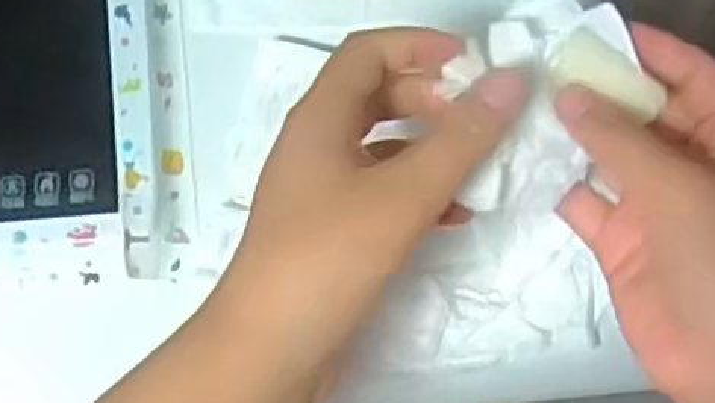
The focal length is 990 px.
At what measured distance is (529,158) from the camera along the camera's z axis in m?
0.367

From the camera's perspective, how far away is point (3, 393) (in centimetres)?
49.7

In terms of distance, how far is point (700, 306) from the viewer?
316 mm

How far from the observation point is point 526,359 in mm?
466

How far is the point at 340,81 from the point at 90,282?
0.202 meters

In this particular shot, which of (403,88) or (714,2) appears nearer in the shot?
(403,88)

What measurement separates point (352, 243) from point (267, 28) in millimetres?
223

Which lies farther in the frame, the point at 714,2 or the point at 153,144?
the point at 153,144

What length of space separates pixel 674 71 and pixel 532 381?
16.9 cm

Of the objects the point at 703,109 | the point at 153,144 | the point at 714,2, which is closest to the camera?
the point at 703,109

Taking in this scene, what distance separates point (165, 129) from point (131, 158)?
2.3 centimetres

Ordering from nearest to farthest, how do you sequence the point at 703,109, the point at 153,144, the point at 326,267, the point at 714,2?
the point at 326,267 → the point at 703,109 → the point at 714,2 → the point at 153,144

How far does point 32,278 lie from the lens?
48.7 cm

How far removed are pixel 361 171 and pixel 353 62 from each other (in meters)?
0.050

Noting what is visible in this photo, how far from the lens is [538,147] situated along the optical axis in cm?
36.6

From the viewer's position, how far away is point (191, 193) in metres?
0.491

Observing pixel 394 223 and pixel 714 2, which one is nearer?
pixel 394 223

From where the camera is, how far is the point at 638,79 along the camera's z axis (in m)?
0.356

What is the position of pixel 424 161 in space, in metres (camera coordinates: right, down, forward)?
(0.022, -0.013, 0.325)

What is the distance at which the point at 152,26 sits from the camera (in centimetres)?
50.2

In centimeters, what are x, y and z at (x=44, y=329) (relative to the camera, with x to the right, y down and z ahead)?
(-15.2, 6.2, 49.3)

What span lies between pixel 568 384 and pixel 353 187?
19.1cm

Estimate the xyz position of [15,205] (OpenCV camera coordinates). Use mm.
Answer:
(-166, 2, 488)
